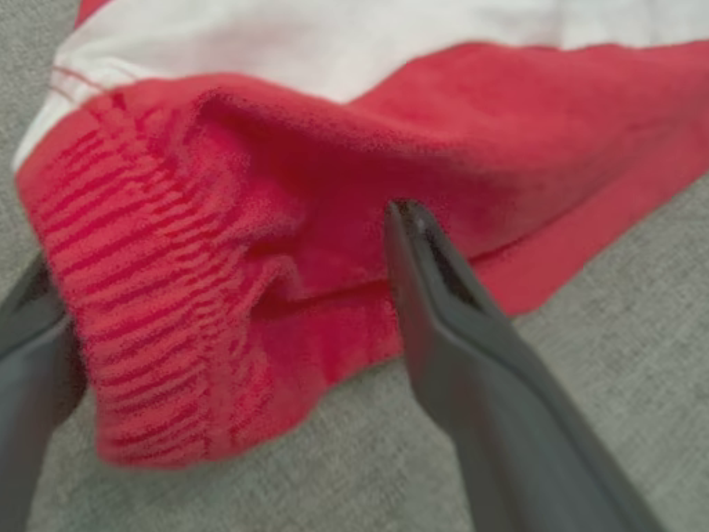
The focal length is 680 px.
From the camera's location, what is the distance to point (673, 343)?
16.9 cm

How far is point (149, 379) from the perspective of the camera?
0.287 ft

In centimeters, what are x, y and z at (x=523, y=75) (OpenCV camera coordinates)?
(2.8, -3.3, 11.9)

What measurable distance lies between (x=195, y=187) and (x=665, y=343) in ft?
0.40

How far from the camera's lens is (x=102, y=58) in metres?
0.09

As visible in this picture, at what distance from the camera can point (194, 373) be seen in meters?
0.09

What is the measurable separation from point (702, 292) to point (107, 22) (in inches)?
5.93

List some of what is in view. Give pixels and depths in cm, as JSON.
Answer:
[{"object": "ribbed waistband", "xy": [148, 319], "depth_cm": 8.5}]

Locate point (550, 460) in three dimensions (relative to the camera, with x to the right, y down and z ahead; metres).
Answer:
(0.018, 0.018, 0.072)

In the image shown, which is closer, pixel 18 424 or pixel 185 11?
pixel 18 424

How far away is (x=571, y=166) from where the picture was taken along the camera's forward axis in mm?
125

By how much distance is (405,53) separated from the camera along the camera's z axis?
0.11 metres

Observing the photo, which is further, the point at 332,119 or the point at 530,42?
the point at 530,42

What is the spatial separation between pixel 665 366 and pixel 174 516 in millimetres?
110

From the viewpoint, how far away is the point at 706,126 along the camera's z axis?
187 millimetres

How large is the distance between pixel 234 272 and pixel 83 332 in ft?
0.07

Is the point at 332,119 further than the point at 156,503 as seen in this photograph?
No

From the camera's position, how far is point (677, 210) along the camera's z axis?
18.9 cm
